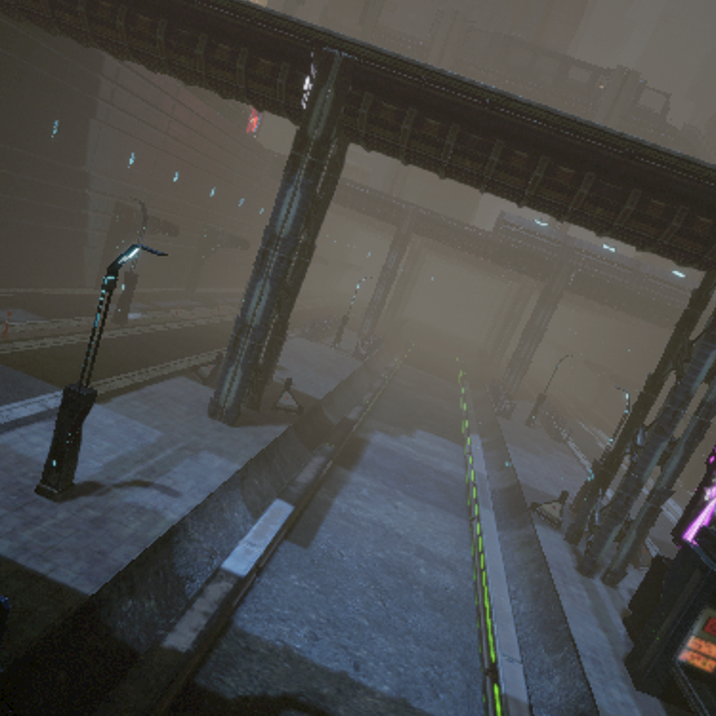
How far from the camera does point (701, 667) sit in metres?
13.6

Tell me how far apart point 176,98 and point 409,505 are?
26.9 meters

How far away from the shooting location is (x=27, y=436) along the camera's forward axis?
1474 centimetres

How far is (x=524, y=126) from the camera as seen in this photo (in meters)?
18.0

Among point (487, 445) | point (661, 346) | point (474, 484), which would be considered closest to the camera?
point (474, 484)

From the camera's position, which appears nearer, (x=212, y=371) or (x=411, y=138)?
(x=411, y=138)

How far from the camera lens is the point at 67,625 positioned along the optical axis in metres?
9.36

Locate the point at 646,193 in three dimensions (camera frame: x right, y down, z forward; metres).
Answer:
(8.08, -4.49, 18.26)

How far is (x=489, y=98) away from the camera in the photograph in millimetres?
18291

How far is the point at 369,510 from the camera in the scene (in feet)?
69.2

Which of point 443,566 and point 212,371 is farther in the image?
point 212,371

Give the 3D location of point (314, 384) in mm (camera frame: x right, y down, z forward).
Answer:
(-2323, 1540, 31626)

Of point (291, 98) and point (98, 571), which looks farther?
point (291, 98)

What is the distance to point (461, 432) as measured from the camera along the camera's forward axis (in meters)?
38.9

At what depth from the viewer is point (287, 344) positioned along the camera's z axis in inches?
1563

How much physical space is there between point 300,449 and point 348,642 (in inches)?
436

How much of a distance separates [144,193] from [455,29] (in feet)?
128

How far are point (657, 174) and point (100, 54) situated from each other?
23.9m

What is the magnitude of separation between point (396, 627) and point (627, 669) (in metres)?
5.78

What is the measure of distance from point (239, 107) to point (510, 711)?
1726 inches

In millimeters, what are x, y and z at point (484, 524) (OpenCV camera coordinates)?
(4572, 6151, 21942)

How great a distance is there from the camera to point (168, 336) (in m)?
30.0

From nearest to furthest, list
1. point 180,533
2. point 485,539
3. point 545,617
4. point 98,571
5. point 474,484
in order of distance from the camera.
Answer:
point 98,571 → point 180,533 → point 545,617 → point 485,539 → point 474,484
